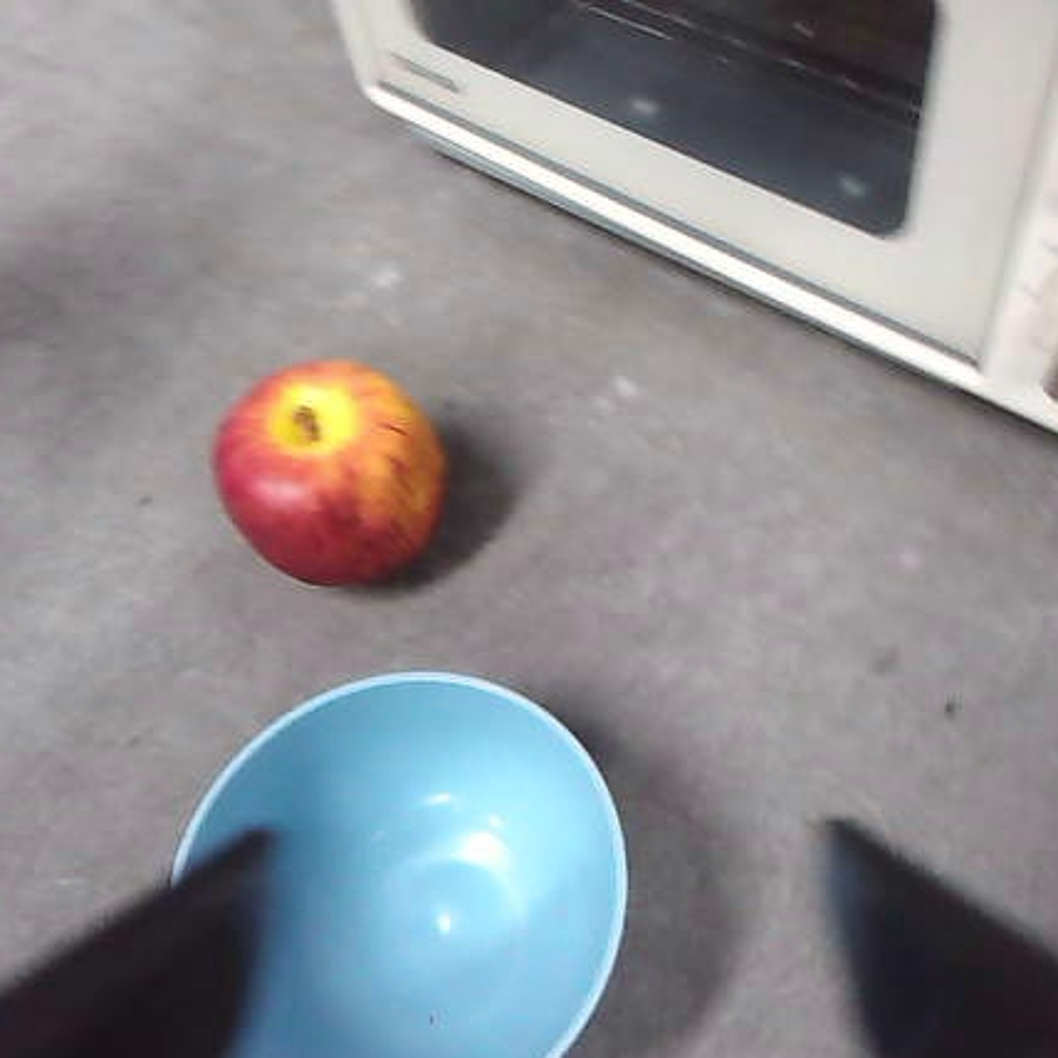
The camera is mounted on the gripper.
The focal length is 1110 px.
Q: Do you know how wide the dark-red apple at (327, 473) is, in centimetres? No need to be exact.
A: around 8 centimetres
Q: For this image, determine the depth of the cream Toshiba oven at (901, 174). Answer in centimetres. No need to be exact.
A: around 33 centimetres
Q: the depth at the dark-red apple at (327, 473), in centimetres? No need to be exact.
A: around 35 centimetres
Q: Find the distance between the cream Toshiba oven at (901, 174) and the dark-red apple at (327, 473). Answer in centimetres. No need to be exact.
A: around 19 centimetres
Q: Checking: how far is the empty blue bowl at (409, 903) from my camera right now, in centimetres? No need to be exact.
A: around 33 centimetres
